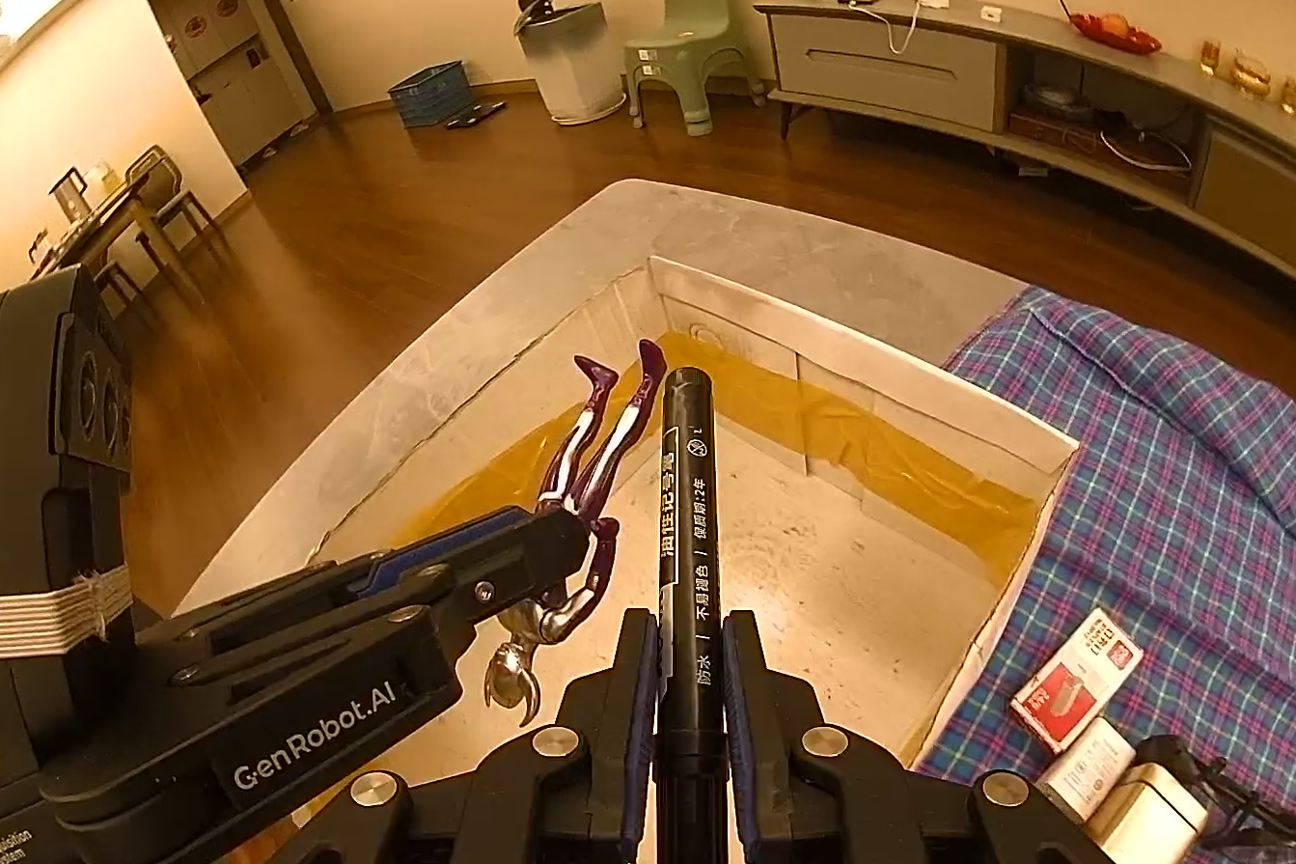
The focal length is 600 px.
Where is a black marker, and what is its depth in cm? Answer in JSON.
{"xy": [687, 553], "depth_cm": 12.7}
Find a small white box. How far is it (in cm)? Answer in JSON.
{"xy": [1090, 768], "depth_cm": 19.2}
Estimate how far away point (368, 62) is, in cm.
281.9
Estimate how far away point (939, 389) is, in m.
0.208
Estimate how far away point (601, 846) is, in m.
0.064
